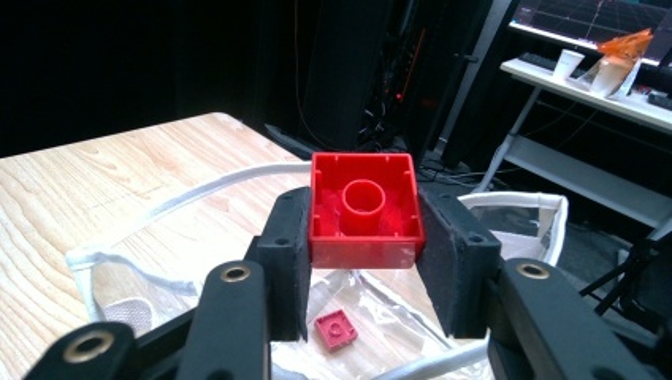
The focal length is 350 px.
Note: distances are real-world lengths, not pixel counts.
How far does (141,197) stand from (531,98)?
5.430 feet

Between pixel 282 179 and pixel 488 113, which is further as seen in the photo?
pixel 488 113

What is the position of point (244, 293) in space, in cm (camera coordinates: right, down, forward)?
(-1.6, 1.8, 6.1)

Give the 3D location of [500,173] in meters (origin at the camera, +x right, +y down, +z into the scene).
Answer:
(0.928, -0.095, 1.938)

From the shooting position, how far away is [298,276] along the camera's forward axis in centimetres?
7.3

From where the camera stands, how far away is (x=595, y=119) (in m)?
1.544

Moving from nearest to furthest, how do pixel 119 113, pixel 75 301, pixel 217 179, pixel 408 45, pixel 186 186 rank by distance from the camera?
pixel 217 179, pixel 75 301, pixel 186 186, pixel 119 113, pixel 408 45

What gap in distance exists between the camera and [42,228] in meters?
0.366

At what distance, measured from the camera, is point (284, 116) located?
1.721 m

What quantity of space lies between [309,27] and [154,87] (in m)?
0.684

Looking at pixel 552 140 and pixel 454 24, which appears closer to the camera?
pixel 454 24

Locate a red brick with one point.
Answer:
(365, 208)

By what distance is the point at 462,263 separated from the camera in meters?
0.072

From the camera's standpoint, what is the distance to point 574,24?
4.643 feet

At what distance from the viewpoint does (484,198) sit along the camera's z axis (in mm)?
241

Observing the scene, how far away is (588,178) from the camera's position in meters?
1.613

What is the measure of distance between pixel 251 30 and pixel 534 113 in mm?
1393

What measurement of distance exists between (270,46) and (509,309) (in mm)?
1608
